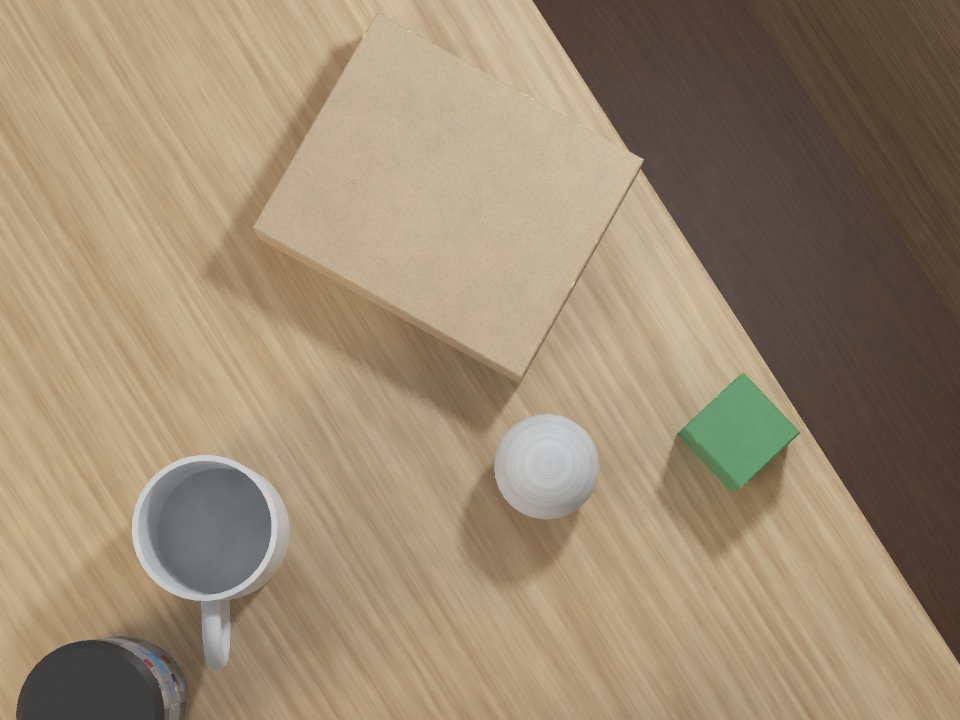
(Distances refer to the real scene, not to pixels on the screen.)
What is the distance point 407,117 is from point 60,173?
7.89 inches

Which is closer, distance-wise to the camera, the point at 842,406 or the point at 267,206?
the point at 267,206

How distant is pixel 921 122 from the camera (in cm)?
173.1

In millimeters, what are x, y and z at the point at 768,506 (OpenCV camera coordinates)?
(159, 81, 1246)

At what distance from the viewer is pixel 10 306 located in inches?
49.48

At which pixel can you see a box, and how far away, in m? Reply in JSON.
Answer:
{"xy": [448, 197], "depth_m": 1.223}

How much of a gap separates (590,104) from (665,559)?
257 millimetres

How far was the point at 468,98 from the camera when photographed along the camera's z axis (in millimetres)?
1229

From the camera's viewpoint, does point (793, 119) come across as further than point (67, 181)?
Yes

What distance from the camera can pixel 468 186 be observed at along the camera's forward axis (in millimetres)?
1224

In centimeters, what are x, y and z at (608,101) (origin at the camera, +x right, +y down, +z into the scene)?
(11.3, -22.7, 198.7)

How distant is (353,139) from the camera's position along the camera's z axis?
4.024ft

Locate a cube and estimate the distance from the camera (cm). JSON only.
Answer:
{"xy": [738, 433], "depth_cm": 120.6}

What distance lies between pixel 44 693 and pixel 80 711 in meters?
0.020

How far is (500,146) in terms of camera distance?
48.28 inches

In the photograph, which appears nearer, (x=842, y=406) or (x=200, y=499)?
(x=200, y=499)

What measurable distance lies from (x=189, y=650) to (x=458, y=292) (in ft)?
0.805

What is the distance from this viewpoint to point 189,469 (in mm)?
1208

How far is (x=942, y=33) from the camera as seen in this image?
5.146 feet
